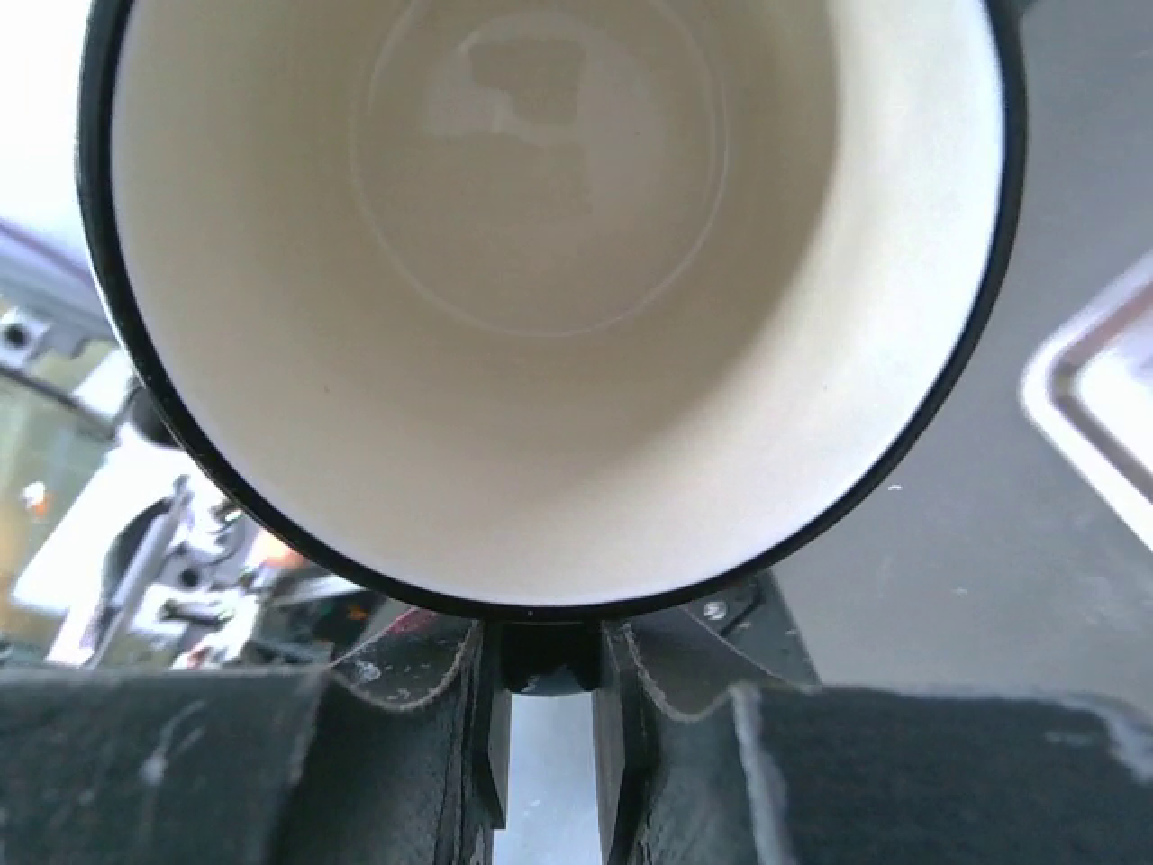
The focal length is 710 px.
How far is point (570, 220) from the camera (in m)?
0.124
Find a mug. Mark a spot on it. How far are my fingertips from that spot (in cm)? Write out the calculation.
Where the fingertips would meet: pixel (558, 534), depth ≈ 14.9 cm
Mug: pixel (550, 307), depth ≈ 12.8 cm
Forward = object depth − fingertip depth = 12.8 − 14.9 = -2.1 cm
Right of the fingertips ≈ -0.1 cm
Down from the fingertips ≈ -4.4 cm
Straight-line distance = √(forward² + right² + down²) = √((-2.1)² + (-0.1)² + (-4.4)²) = 4.9 cm
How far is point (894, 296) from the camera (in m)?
0.093
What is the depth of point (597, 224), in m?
0.125
